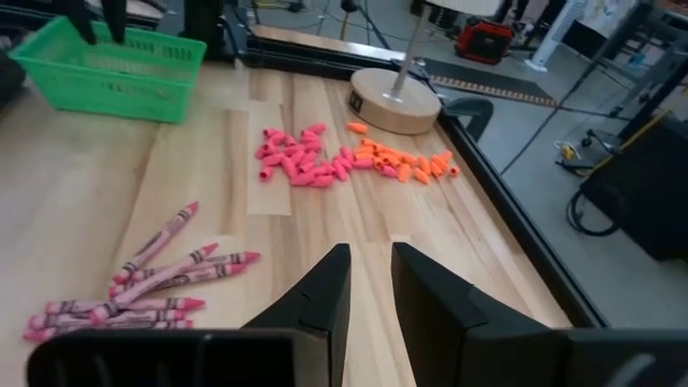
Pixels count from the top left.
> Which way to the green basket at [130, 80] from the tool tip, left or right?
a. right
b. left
b.
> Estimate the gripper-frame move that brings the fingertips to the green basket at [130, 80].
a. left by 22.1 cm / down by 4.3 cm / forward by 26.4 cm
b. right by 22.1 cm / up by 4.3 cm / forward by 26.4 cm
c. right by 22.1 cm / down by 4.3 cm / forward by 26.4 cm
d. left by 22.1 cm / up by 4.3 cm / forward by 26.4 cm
d.
